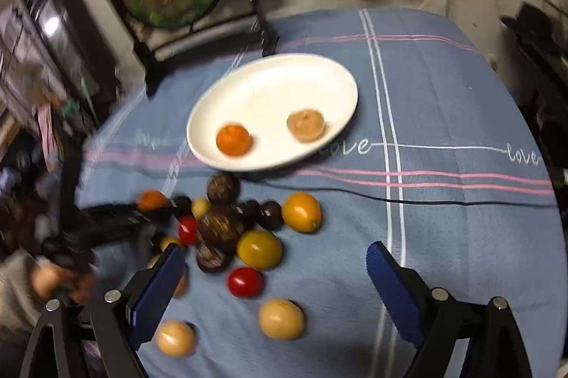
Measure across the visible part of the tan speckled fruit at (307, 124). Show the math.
True size ≈ 4.4 cm
Edges: (289, 130), (324, 120)
Size in the image = √((324 - 289)² + (130 - 120)²) = 36 px
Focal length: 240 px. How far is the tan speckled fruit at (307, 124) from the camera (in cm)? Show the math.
Distance = focal length · true size / size in the image = 240 · 4.4 / 36 = 29.3 cm
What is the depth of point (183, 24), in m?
0.459
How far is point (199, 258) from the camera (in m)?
0.240
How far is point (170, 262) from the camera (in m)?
0.095
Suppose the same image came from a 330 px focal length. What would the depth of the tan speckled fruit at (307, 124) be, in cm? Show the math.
Distance = focal length · true size / size in the image = 330 · 4.4 / 36 = 40.3 cm
